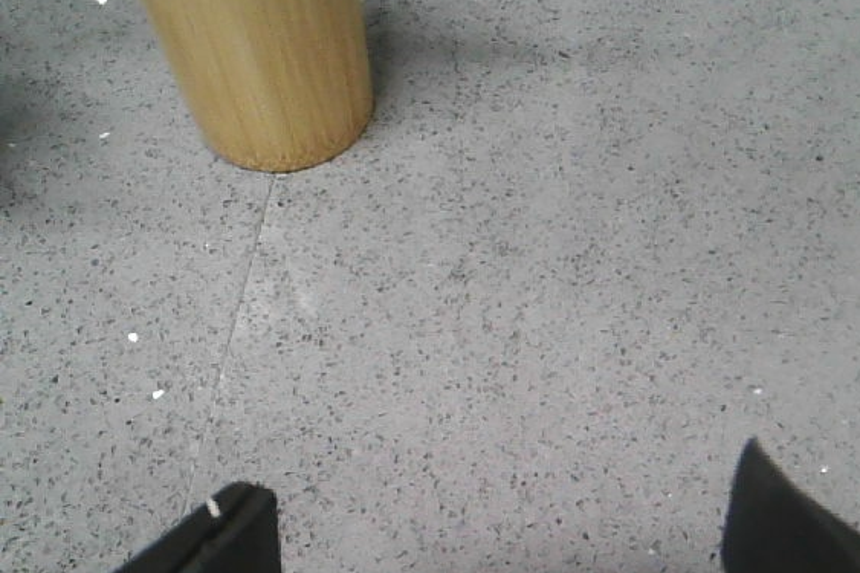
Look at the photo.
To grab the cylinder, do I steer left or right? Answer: left
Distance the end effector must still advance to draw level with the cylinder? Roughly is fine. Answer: approximately 19 cm
